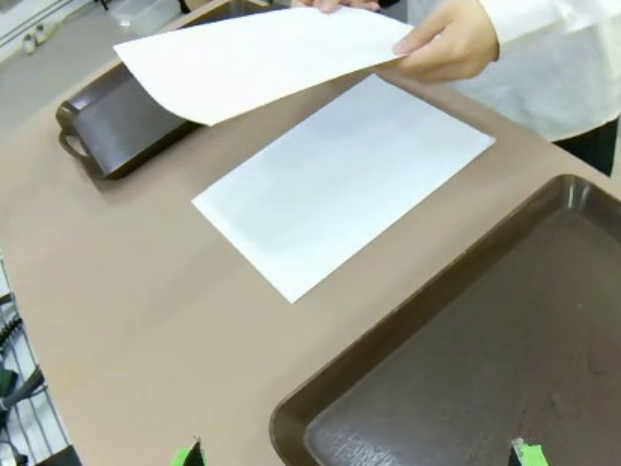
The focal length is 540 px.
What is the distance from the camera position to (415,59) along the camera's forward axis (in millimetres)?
471

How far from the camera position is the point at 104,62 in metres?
3.01

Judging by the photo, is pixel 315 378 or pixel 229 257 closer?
pixel 315 378

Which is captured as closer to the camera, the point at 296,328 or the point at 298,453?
the point at 298,453

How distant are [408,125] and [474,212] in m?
0.16

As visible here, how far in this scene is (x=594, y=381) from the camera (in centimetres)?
38.5

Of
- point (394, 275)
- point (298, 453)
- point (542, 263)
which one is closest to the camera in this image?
point (298, 453)

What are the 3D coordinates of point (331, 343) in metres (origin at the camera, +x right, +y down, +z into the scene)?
(0.018, 0.099, 0.479)

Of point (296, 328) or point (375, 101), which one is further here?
point (375, 101)

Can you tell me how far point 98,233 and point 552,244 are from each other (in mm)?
528

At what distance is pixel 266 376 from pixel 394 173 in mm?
263

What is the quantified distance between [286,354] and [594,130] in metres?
0.56

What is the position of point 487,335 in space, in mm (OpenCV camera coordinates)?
(150, 86, 436)

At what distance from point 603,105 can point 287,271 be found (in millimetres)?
496

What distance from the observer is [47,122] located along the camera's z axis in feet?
2.92

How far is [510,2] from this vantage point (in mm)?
447

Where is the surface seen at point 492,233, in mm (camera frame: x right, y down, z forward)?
(165, -1, 475)

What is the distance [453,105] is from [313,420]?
16.51 inches

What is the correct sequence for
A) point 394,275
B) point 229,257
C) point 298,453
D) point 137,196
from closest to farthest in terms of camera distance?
point 298,453 → point 394,275 → point 229,257 → point 137,196

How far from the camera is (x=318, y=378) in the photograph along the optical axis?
0.43 m

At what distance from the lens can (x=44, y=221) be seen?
27.73 inches

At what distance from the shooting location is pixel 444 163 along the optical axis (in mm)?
585

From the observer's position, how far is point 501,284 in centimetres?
46.4
